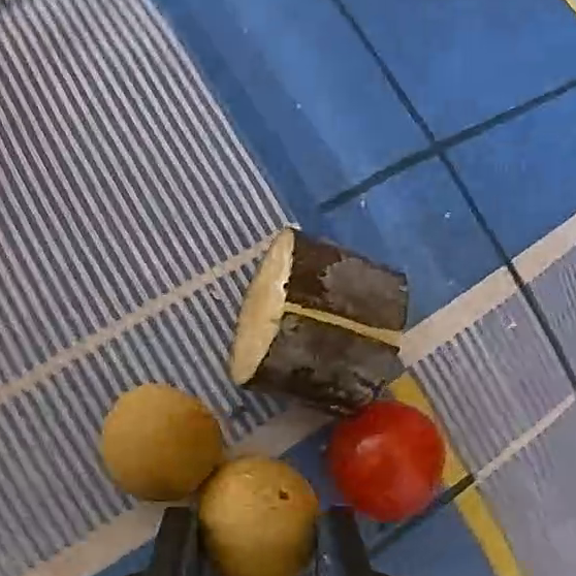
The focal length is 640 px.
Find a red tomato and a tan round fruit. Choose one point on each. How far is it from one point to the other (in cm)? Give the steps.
Red tomato: at (386, 448), depth ≈ 13.1 cm
Tan round fruit: at (163, 439), depth ≈ 12.3 cm
Offset in the image plane ≈ 4.6 cm
Depth offset = 13.1 - 12.3 = 0.8 cm
Total distance = sqrt(offset in the image plane^2 + depth offset^2) = sqrt(4.6^2 + 0.8^2) = 4.7 cm
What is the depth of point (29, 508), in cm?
13.0
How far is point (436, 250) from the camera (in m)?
0.163
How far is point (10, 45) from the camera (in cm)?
14.3
